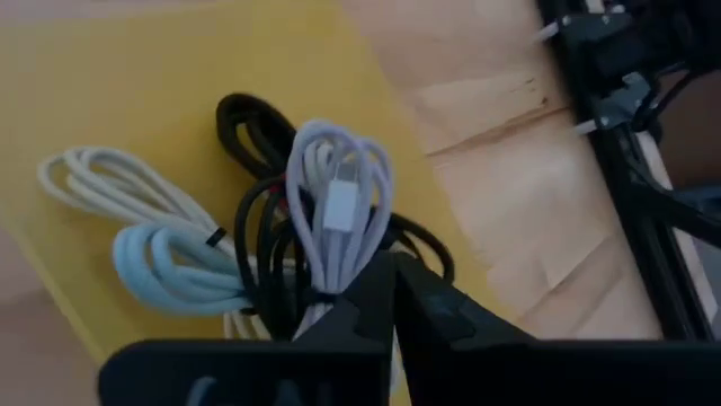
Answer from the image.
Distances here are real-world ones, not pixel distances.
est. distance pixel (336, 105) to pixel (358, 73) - 3.2 centimetres
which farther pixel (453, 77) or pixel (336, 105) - pixel (453, 77)
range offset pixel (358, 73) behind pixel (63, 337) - 10.2 centimetres
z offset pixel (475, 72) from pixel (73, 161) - 17.9 centimetres
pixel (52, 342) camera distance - 13.6 centimetres
